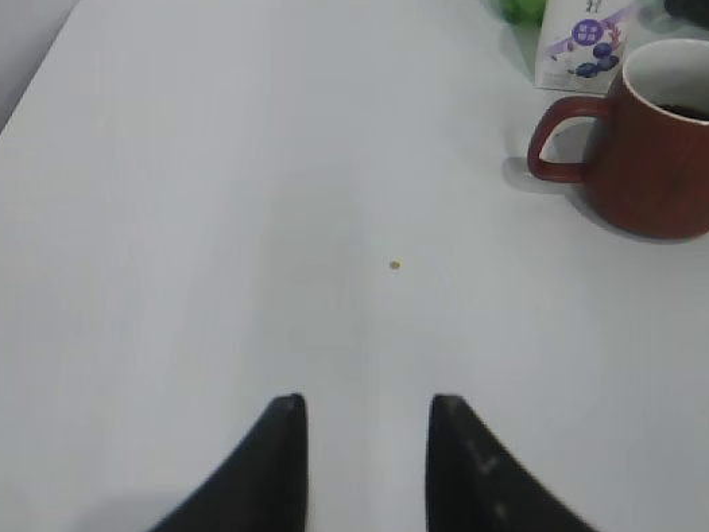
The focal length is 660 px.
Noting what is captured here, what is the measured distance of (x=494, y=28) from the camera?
546 millimetres

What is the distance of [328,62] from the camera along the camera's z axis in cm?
52.2

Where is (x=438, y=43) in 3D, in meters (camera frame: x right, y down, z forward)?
(0.068, -0.179, 0.535)

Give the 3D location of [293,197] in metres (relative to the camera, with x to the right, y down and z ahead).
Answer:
(-0.039, -0.043, 0.418)

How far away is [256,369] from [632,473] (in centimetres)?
17.8

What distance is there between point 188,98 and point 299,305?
0.719 ft

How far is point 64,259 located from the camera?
0.388 meters

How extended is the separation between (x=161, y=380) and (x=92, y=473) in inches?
2.06

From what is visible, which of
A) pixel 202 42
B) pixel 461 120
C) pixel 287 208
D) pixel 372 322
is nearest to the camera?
pixel 372 322

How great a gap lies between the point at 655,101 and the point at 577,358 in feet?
0.551

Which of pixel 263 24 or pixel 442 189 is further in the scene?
pixel 263 24

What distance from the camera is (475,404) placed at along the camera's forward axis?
0.315 m

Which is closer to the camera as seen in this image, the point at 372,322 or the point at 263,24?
the point at 372,322

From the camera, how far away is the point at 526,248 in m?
0.381

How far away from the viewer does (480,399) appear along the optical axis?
317mm

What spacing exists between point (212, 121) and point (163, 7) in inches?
7.12

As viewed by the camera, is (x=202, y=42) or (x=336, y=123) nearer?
(x=336, y=123)

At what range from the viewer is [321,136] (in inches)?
18.03

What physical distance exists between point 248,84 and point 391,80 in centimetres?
10.8

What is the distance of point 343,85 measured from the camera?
1.640 feet

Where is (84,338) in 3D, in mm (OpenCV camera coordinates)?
(-142, 38, 349)

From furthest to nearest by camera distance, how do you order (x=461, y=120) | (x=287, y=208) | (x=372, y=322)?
1. (x=461, y=120)
2. (x=287, y=208)
3. (x=372, y=322)

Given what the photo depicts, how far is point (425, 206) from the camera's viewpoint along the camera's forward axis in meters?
0.407
